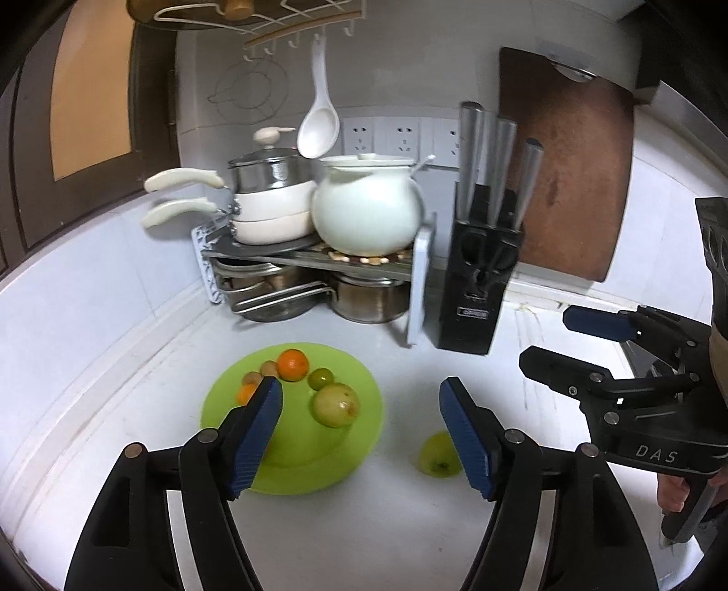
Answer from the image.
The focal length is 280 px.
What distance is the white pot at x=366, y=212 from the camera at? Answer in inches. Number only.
12.4

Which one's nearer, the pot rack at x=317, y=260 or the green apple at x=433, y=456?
green apple

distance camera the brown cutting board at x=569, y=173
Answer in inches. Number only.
13.0

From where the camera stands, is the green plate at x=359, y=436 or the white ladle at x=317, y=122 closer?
green plate

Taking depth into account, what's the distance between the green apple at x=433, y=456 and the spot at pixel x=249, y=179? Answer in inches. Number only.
17.2

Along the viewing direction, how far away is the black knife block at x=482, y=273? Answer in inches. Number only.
12.8

